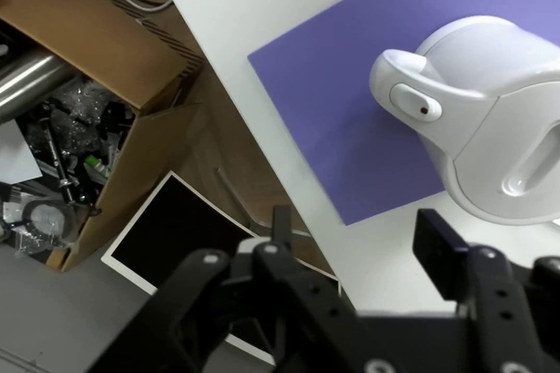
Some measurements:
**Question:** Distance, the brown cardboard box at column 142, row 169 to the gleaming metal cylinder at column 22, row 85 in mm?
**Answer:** 318 mm

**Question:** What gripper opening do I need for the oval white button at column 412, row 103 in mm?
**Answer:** 17 mm

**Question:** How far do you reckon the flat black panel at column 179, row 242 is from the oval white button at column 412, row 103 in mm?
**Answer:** 963 mm

